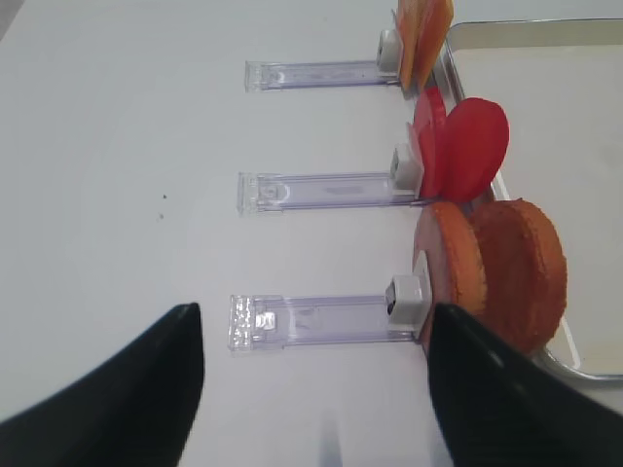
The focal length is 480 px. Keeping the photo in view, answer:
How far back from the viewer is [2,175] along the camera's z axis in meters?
0.413

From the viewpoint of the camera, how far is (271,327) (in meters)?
0.328

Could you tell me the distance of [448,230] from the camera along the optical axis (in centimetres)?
25.7

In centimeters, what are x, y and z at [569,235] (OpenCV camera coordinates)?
(19.7, 1.8, 36.7)

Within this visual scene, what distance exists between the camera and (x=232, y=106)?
1.507 feet

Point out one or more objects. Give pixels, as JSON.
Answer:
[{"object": "clear rack", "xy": [311, 322]}]

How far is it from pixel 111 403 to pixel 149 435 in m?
0.016

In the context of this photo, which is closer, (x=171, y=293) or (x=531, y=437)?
(x=531, y=437)

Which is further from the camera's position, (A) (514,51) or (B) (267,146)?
(A) (514,51)

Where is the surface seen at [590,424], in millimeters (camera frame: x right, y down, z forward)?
(39, 30, 68)

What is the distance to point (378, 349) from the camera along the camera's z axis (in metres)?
0.318

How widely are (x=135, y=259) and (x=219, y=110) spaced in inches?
6.65

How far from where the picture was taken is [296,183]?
1.317 ft

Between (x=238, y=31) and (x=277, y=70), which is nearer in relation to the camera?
(x=277, y=70)

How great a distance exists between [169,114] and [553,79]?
372mm

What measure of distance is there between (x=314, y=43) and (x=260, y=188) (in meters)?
0.204

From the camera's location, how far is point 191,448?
0.938 feet

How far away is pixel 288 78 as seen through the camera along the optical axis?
48.2 centimetres
